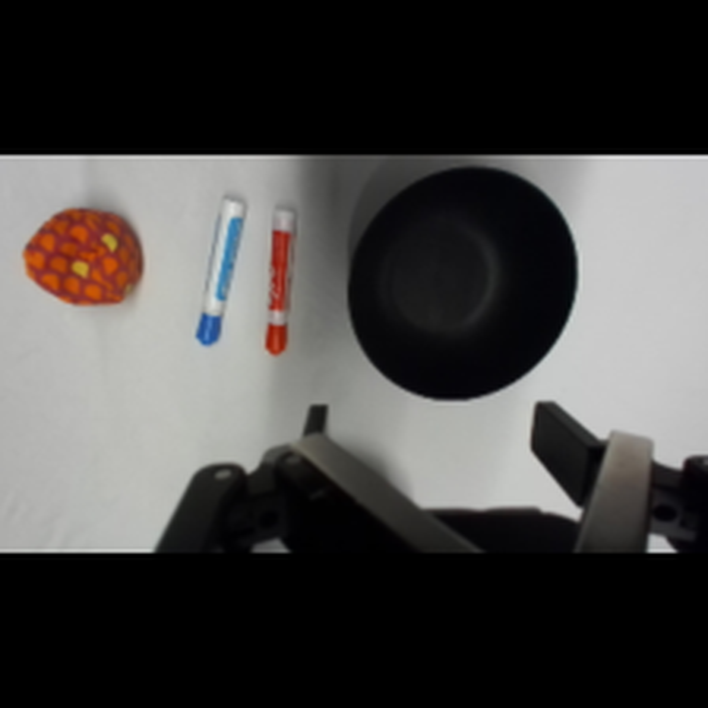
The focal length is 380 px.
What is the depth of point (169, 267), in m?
0.32
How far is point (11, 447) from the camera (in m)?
0.36
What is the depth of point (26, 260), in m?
0.26
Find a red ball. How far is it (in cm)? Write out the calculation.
Pixel: (83, 257)
Edges: (82, 210), (82, 305)
Size in the image = 305 - 210 = 95 px
True size ≈ 6.8 cm
Depth = focal length × true size / size in the image = 380 × 6.8 / 95 = 27.2 cm
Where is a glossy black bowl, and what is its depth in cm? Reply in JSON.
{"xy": [463, 282], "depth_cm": 34.0}
